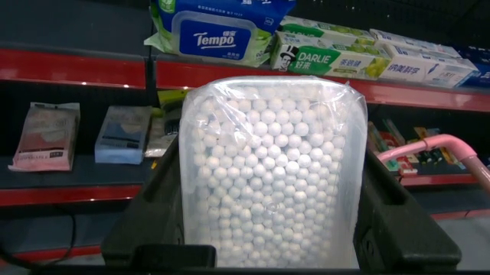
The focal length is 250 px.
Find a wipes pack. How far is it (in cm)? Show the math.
Location: (119, 144)
Edges: (100, 130), (144, 138)
Size in the image = √((144 − 100)² + (138 − 130)²) = 45 px
Real size ≈ 12.0 cm
Depth = focal length × real size ÷ size in the image = 250 × 12.0 ÷ 45 = 66.7 cm
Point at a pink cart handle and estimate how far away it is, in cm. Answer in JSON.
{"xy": [432, 141], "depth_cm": 52.8}
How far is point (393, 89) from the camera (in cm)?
51.1
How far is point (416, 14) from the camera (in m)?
0.754
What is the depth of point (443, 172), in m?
0.985
